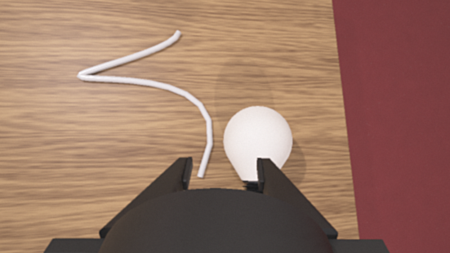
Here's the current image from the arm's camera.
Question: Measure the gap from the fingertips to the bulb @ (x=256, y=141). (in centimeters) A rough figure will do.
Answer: That's about 8 cm.

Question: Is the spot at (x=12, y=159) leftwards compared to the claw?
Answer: yes

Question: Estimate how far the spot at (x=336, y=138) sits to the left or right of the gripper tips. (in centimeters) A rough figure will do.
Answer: It comes to 11 cm to the right.

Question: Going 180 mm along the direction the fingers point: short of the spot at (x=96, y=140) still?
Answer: no

